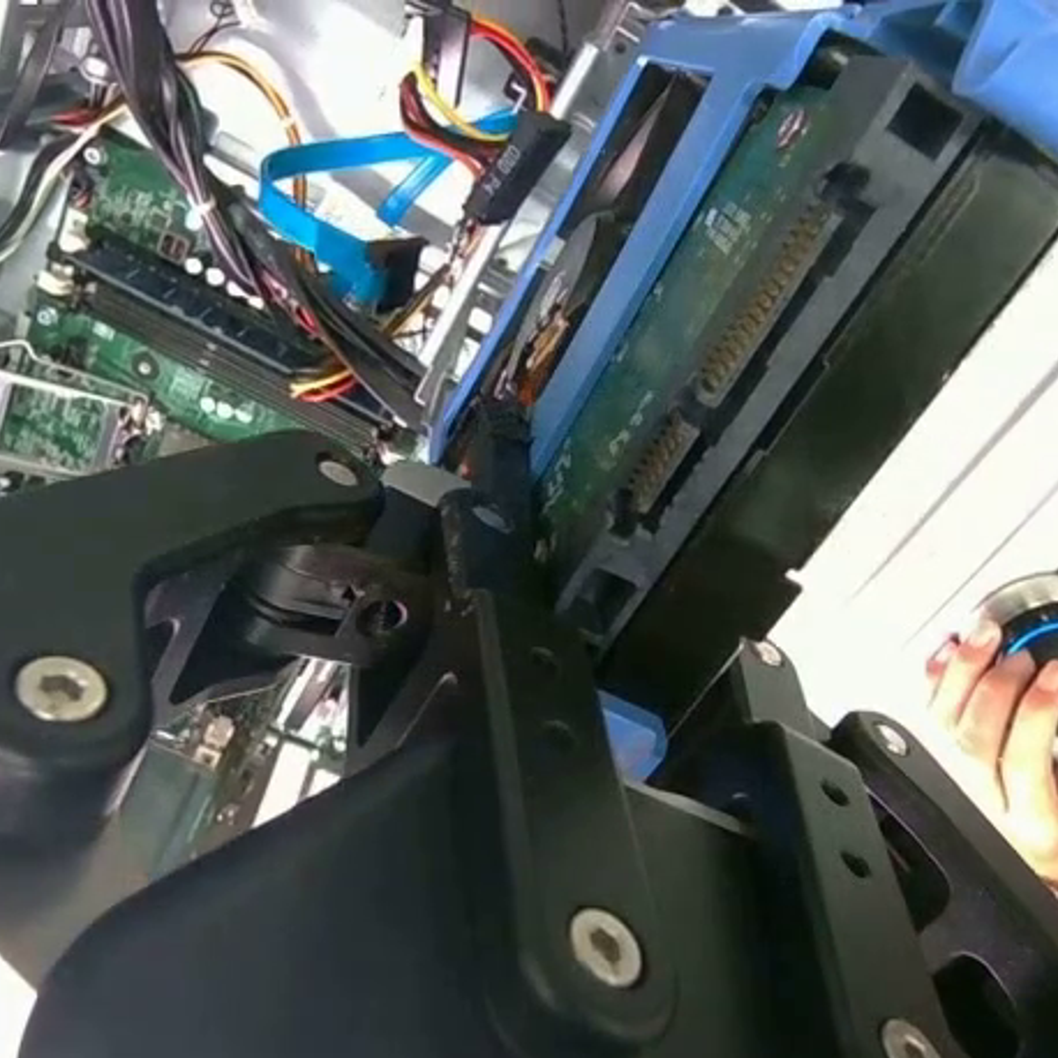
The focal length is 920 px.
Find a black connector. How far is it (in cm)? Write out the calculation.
Position in the image: (541, 137)
Edge pixels: (482, 223), (551, 116)
Span in pixels = √((551 − 482)² + (223 − 116)²) = 127 px
True span ≈ 2.4 cm
Distance from the camera = focal length × true span ÷ span in pixels = 920 × 2.4 ÷ 127 = 17.4 cm
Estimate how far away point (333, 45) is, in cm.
34.0
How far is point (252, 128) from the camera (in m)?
0.351
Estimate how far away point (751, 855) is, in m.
0.088
